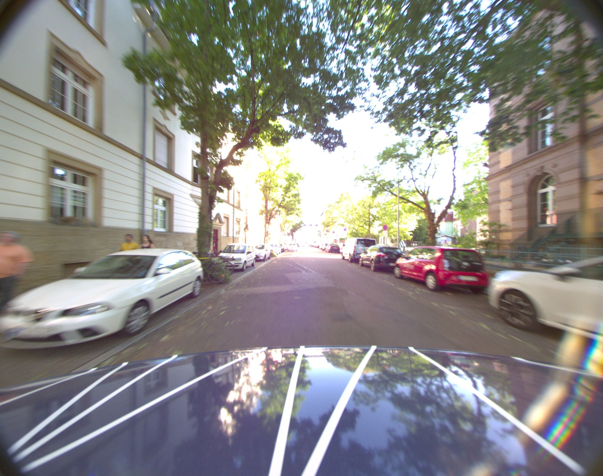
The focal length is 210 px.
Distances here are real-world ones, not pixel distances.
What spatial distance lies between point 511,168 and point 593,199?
201 inches

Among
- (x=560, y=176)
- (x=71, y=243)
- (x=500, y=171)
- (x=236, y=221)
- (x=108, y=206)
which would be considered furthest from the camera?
(x=236, y=221)

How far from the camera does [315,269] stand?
41.8ft

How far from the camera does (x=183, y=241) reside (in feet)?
39.4

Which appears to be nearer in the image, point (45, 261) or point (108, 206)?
point (45, 261)

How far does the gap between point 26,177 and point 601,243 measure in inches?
826

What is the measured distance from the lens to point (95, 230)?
696 centimetres

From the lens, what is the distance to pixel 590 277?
309 cm

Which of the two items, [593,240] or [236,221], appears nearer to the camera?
[593,240]

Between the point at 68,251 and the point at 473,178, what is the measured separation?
36.4 metres

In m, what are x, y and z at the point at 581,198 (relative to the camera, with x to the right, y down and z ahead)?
(13.63, -2.06, 10.34)

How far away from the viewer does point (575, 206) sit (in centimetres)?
1052

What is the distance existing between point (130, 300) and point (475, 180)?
32606mm

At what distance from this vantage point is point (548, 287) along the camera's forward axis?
3.43 metres

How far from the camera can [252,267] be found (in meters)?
14.2

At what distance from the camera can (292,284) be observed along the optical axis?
815 centimetres

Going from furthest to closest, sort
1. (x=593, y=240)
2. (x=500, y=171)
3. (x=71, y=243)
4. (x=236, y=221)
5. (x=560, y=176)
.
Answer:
(x=236, y=221) → (x=500, y=171) → (x=560, y=176) → (x=593, y=240) → (x=71, y=243)

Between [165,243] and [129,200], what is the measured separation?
8.93 ft

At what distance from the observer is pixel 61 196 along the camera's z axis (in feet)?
20.2

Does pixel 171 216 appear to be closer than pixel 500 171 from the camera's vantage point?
Yes

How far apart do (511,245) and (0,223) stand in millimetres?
21089

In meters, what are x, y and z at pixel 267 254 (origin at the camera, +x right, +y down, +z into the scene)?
(-3.02, 1.25, 18.26)

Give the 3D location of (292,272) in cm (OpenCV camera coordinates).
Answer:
(-58, 173, 1159)
